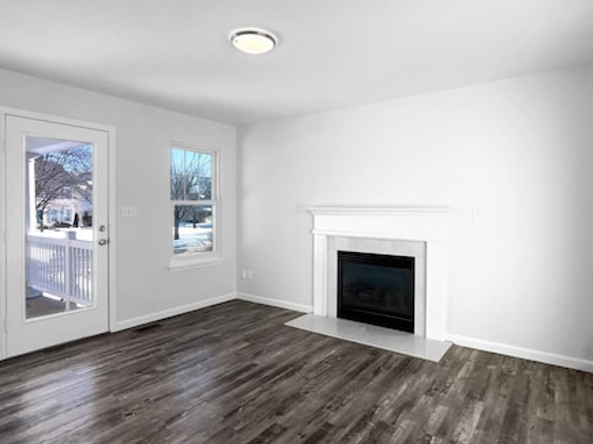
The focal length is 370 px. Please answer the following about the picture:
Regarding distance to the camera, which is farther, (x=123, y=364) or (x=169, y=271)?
(x=169, y=271)

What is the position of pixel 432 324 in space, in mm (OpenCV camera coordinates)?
(1372, 1032, 3598)

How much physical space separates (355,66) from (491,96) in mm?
1313

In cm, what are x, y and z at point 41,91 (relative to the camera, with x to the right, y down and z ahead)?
(-231, -118, 357)

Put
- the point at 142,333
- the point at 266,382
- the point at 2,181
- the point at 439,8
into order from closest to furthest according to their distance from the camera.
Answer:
1. the point at 439,8
2. the point at 266,382
3. the point at 2,181
4. the point at 142,333

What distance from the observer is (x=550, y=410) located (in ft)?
7.48

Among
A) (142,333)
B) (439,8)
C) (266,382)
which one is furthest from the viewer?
(142,333)

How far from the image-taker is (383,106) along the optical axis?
3.98 meters

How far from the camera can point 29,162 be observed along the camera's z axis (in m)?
3.52

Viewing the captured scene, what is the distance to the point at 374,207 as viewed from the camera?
3969 millimetres

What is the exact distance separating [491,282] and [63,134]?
427 cm

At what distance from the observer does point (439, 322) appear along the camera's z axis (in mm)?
3559

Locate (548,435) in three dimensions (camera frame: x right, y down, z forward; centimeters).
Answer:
(146, 124, 203)

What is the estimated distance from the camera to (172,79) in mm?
3466

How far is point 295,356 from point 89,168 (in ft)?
9.16

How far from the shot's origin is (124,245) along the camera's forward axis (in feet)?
13.8

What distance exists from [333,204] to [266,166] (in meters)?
1.25

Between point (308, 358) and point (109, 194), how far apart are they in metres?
2.68

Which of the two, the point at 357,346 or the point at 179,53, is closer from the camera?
the point at 179,53

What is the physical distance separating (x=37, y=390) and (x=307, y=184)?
10.6ft

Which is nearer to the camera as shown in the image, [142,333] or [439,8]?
[439,8]

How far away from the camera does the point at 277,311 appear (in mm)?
4743

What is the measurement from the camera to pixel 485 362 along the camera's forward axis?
3037 millimetres
